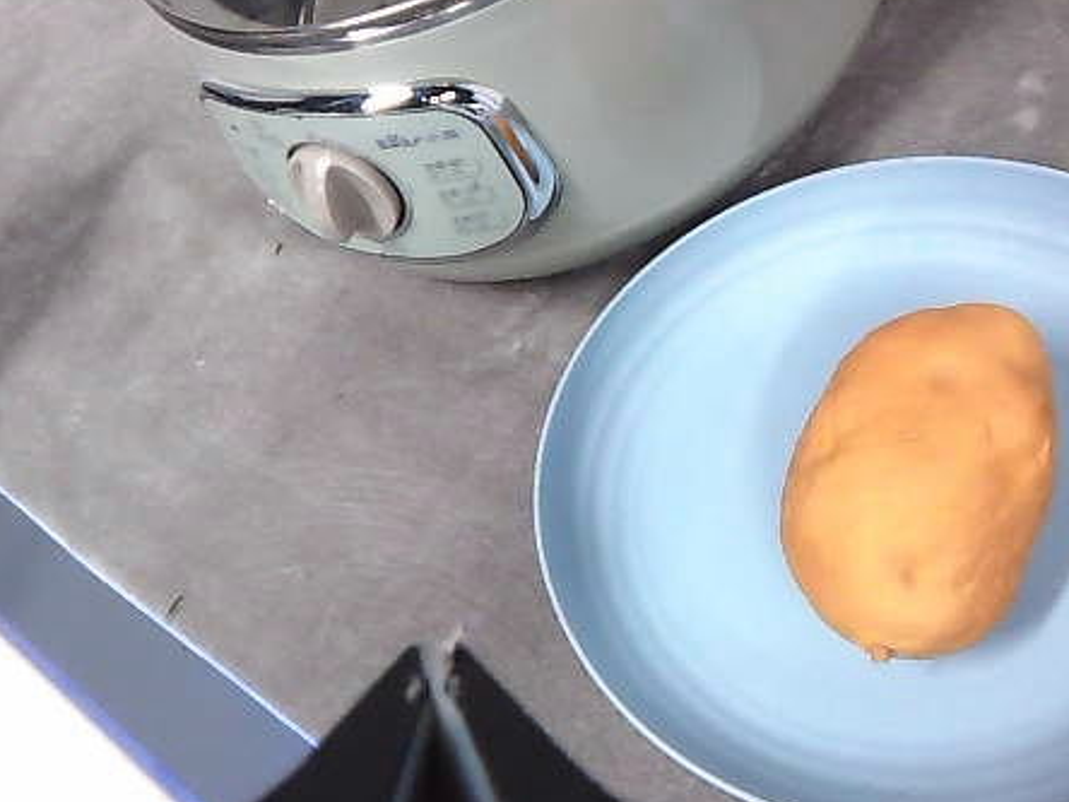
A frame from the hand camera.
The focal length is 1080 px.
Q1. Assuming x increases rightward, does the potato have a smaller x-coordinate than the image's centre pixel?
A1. No

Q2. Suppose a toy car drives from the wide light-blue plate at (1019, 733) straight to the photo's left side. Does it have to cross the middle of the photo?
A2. Yes

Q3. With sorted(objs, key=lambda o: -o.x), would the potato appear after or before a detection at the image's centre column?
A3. Before

